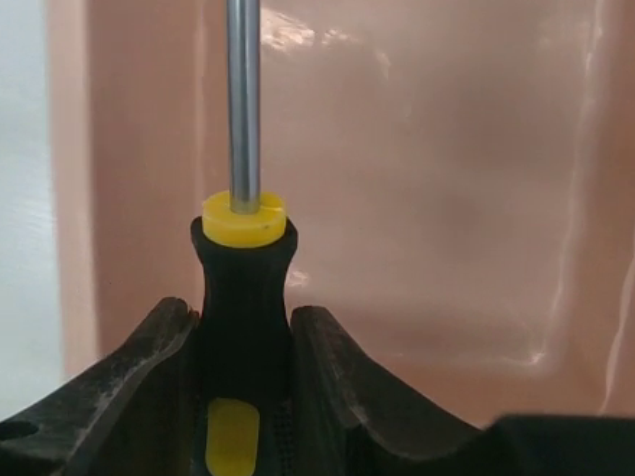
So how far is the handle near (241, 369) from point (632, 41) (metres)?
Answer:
0.227
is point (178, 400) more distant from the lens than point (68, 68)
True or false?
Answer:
False
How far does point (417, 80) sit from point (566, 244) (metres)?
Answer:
0.103
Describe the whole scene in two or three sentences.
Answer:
A black gripper holds a screwdriver by its black and yellow handle, with the metal shaft pointing towards the top of the photo. Behind it is a shiny, pinkish-brown tray with raised edges. A pale surface shows along the left side.
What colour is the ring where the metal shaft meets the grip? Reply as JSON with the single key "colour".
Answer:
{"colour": "yellow"}
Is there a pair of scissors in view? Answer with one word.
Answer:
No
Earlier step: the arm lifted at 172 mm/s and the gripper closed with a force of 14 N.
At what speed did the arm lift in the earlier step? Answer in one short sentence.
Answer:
The arm lifted at 172 mm/s.
